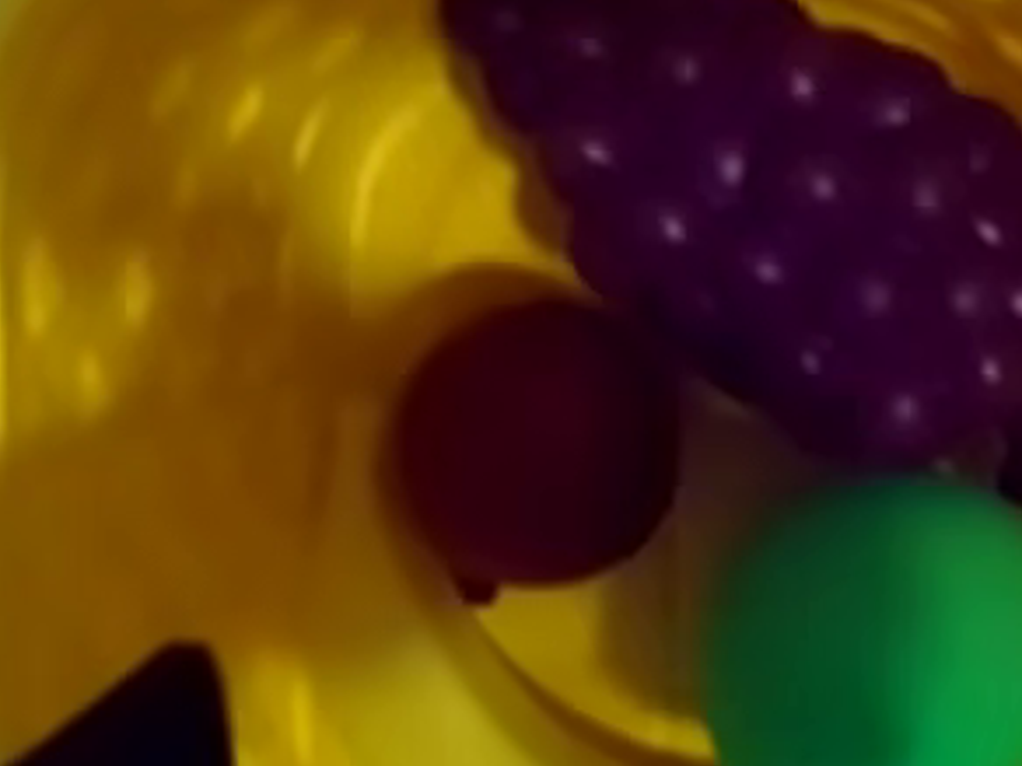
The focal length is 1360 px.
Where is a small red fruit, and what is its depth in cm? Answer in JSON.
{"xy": [533, 445], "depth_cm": 23.4}
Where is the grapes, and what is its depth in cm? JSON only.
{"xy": [785, 222], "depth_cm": 22.1}
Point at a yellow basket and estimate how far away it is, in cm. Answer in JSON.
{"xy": [50, 222], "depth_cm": 17.6}
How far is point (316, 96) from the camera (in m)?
0.22
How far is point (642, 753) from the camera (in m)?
0.25
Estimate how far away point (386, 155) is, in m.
0.24
